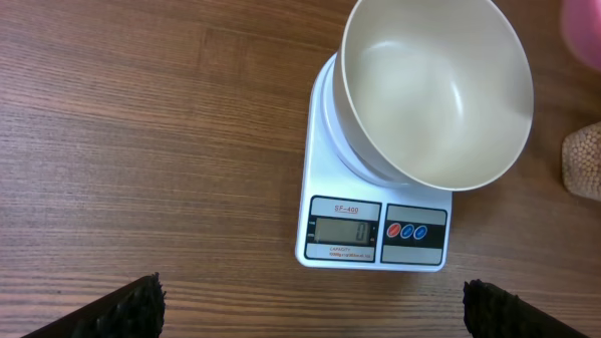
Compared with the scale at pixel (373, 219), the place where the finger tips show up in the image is lower.
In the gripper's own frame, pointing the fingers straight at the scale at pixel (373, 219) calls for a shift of 47 millimeters right and 89 millimeters down.
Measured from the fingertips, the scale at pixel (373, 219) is 207 millimeters away.
